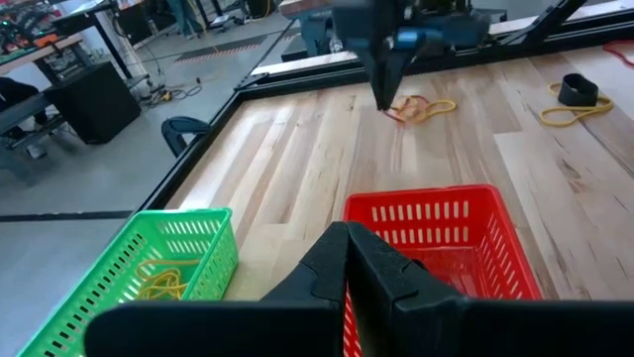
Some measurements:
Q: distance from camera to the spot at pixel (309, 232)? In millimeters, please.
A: Roughly 322 millimeters from the viewpoint.
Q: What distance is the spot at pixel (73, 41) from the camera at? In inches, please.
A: It's 126 inches away.
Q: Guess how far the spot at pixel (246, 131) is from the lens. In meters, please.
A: Roughly 0.53 meters from the viewpoint.
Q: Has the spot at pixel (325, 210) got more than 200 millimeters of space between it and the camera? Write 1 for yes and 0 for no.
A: 1
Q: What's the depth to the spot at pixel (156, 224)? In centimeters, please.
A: Somewhere near 32 centimeters.
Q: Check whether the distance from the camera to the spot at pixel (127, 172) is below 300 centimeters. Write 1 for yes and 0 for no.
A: 1
